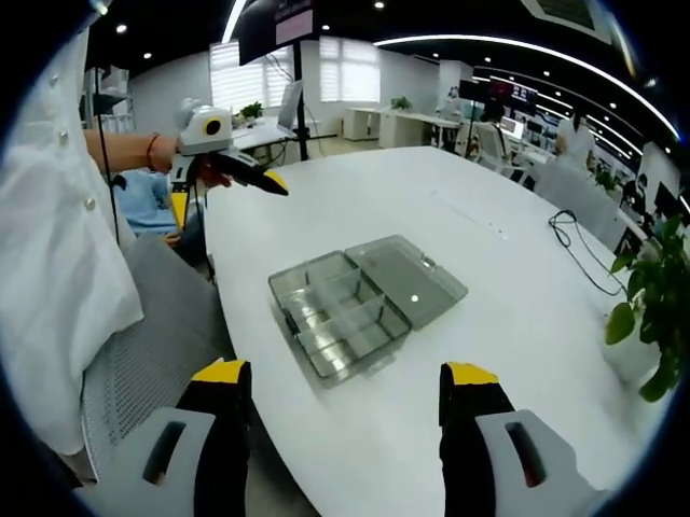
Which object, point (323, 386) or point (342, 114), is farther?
point (342, 114)

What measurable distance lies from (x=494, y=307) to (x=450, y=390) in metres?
0.26

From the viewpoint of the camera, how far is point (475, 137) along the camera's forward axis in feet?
10.00

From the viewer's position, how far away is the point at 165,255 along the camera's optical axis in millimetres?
246

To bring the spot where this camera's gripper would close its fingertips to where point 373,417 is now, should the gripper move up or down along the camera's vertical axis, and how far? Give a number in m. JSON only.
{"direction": "down", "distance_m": 0.099}

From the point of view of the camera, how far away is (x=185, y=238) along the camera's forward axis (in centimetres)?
81.7

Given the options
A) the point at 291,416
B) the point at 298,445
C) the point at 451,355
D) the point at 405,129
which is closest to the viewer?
the point at 298,445

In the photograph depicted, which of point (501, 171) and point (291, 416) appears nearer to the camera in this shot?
point (291, 416)

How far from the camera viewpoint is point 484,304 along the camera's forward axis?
307 millimetres

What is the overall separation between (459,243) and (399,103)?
14.404 feet

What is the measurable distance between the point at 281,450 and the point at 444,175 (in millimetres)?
891

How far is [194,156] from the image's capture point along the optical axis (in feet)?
0.73

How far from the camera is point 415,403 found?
208 mm

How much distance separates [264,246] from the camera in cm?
42.1

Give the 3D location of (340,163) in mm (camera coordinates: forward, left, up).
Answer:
(806, 20, 382)

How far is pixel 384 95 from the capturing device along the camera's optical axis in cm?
437.0

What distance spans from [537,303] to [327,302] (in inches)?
14.55

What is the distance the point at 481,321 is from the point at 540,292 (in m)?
0.18

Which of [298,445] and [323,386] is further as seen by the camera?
[323,386]

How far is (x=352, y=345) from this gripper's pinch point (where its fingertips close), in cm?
14.6

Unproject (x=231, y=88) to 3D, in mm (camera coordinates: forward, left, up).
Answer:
(3166, 2312, 3553)

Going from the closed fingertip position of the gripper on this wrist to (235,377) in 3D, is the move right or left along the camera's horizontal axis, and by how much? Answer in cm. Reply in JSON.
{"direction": "left", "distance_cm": 7.1}

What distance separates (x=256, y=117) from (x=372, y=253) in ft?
10.71

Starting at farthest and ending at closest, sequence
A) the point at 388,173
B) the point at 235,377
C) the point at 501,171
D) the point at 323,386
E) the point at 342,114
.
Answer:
the point at 342,114
the point at 501,171
the point at 388,173
the point at 323,386
the point at 235,377

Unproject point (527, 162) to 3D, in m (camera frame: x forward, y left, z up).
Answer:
(1.647, -1.916, 1.073)

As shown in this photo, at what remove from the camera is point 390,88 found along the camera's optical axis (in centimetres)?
430.4

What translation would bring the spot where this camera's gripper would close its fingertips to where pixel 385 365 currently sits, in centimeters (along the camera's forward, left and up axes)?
(8.3, -3.5, -3.9)
